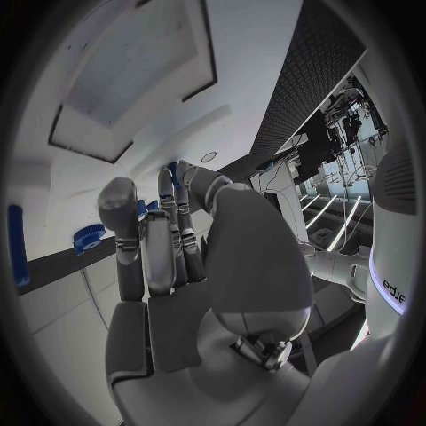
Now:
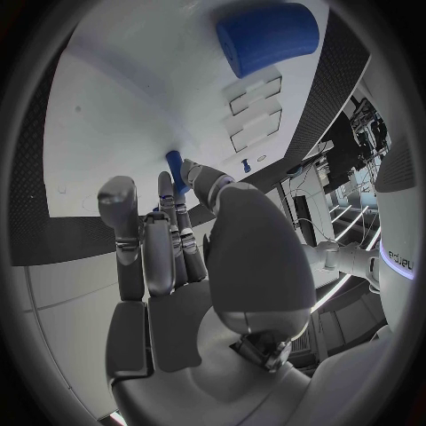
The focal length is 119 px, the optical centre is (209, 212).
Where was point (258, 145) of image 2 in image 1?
[192, 133]
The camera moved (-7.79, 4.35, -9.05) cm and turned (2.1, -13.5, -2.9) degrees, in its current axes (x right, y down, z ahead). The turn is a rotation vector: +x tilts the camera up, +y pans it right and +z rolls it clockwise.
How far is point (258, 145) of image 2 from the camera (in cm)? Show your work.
Match in image 1: (192, 133)
Lens distortion: too large to triangulate
Depth by eye: about 19.3 cm
